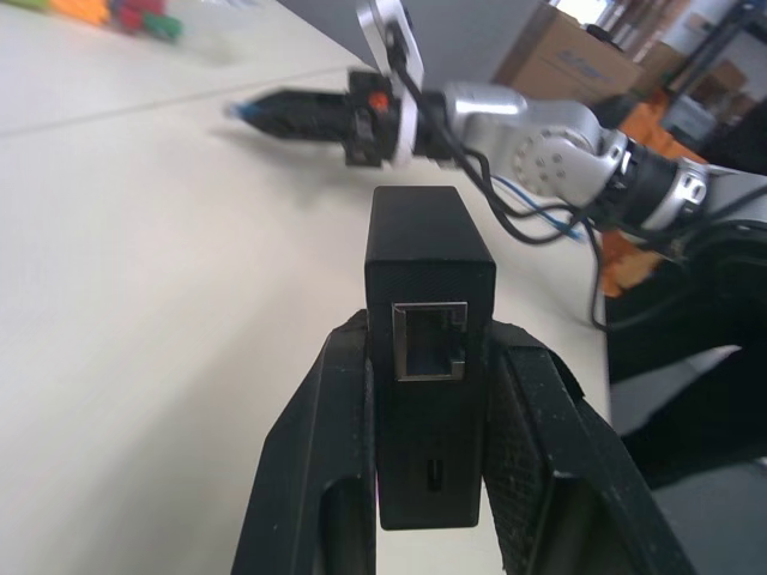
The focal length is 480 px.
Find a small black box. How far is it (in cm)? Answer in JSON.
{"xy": [429, 266], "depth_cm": 7.5}
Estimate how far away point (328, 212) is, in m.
0.335
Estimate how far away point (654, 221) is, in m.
0.336
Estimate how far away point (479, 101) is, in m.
0.330
